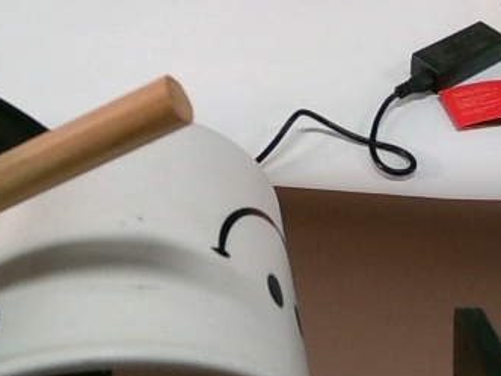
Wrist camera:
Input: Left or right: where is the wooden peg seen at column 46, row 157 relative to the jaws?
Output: left
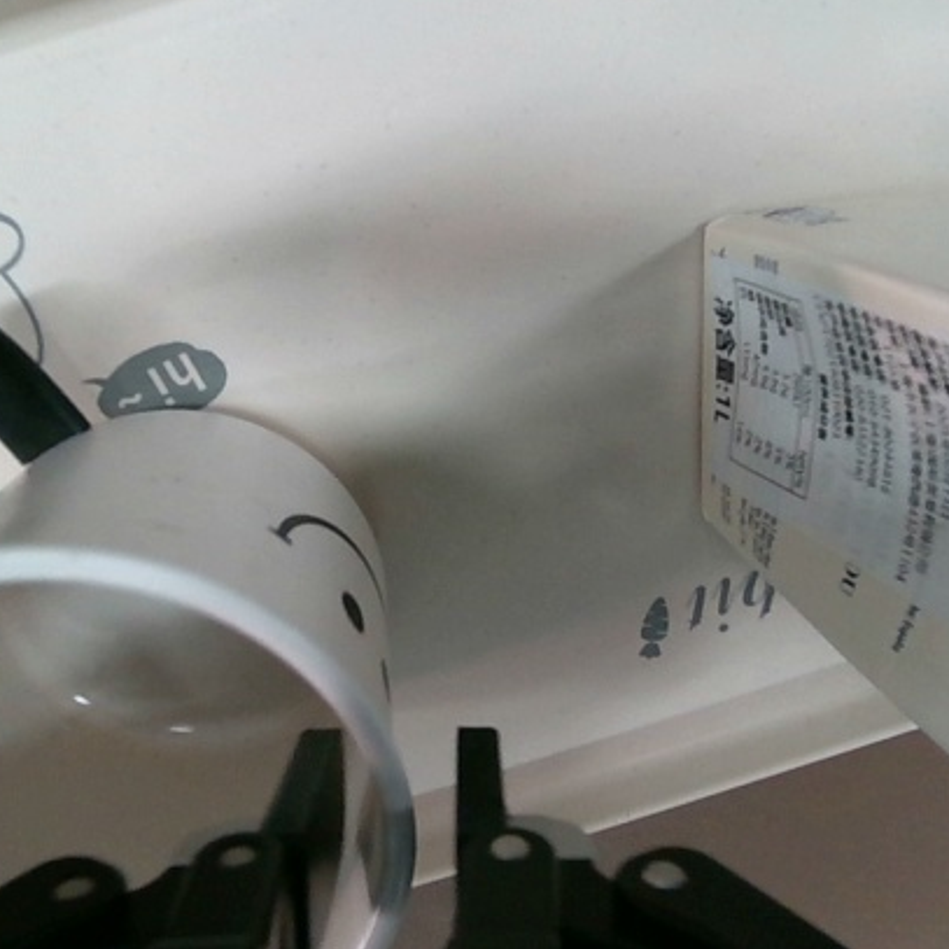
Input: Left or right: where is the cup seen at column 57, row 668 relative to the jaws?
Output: left
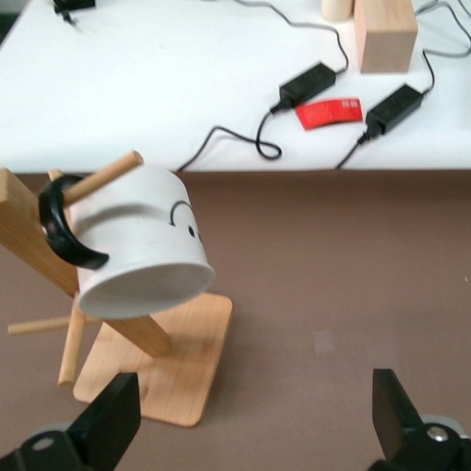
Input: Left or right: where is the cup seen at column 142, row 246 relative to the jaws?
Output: left
